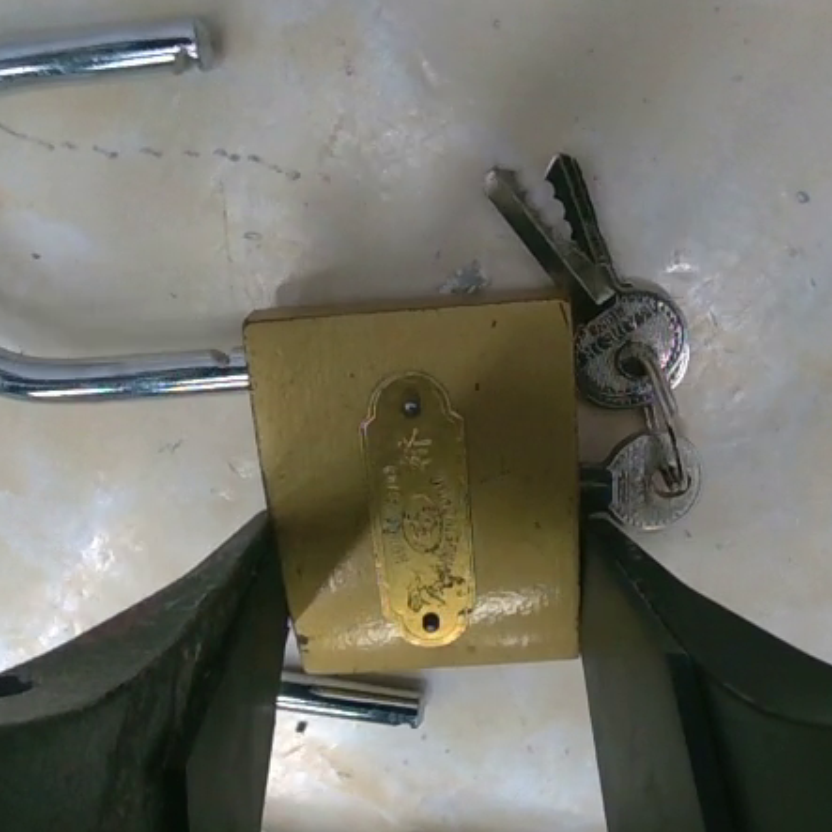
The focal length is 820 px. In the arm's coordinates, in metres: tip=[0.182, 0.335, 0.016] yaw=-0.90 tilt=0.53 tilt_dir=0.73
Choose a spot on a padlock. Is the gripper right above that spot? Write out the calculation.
Padlock: pixel (414, 395)
Going straight down, the gripper lands at: (444, 531)
Offset right in the image ≈ -0.004 m
Offset up in the image ≈ 0.030 m
Image right, in the arm's axes = (cos(yaw), sin(yaw)) = (cos(-0.90), sin(-0.90)) = (0.622, -0.783)
Image up, in the arm's axes = (-sin(yaw), cos(yaw)) = (0.783, 0.622)
Move = offset right * image right + offset up * image up = -0.004 * (0.622, -0.783) + 0.030 * (0.783, 0.622) = (0.021, 0.022) m
Target = tip + move = (0.182, 0.335) + (0.021, 0.022) = (0.203, 0.357) m
Distance to move = sqrt(0.021^2 + 0.022^2) = 0.030 m
Lined up (within 0.02 m)? 0.030 >= 0.02, so no
